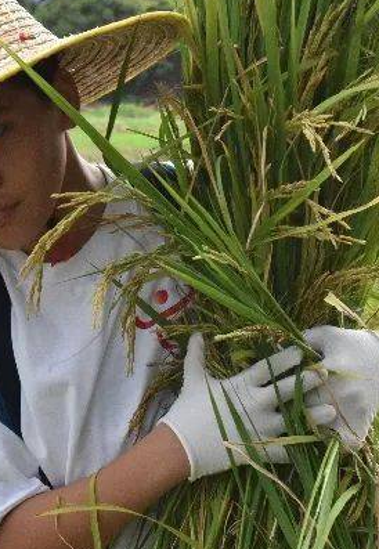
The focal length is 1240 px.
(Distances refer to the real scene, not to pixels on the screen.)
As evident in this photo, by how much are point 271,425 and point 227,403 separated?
55 mm

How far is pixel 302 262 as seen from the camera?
129 centimetres

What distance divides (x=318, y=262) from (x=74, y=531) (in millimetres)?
387

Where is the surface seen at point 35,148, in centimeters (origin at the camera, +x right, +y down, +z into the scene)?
(-17, -14, 134)

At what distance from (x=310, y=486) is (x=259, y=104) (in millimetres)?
391

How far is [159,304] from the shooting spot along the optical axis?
4.57 ft

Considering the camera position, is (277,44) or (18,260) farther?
(18,260)

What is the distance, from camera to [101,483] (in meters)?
1.30

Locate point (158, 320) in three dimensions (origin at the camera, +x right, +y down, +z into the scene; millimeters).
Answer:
(-33, 48, 1313)

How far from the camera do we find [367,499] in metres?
1.32

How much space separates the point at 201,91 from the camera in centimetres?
131

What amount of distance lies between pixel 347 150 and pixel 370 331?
0.71ft

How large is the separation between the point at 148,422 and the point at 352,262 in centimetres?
30

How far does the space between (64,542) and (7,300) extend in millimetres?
282

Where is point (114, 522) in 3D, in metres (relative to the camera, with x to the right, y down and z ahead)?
(-0.08, 0.26, 1.31)

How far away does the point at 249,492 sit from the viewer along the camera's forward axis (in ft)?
4.24

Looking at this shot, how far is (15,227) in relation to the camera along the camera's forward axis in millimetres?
1348

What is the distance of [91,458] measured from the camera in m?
1.41

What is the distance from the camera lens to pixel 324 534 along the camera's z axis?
120 cm
